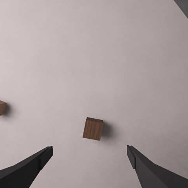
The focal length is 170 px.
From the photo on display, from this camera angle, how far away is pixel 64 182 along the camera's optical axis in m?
0.25

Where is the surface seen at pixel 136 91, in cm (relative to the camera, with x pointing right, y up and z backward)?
(6.1, 0.4, -24.4)

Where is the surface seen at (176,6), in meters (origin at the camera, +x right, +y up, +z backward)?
(0.119, 0.125, -0.238)

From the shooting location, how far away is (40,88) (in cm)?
24.7

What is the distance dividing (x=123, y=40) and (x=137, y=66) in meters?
0.04

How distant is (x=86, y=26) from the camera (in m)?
0.24

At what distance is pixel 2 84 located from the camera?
24.8 cm

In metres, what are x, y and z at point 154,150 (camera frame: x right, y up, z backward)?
(0.088, -0.082, -0.247)

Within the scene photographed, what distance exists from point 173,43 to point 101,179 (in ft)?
0.73

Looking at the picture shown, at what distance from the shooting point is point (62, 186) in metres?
0.25

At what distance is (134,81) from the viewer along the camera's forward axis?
0.24 meters

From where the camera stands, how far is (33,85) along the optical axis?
9.71 inches

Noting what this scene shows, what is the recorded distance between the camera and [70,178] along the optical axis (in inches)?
9.87

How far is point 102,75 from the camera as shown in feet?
0.80

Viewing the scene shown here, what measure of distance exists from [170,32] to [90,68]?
12.6 cm

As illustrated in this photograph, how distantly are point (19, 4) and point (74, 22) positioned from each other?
0.08 metres
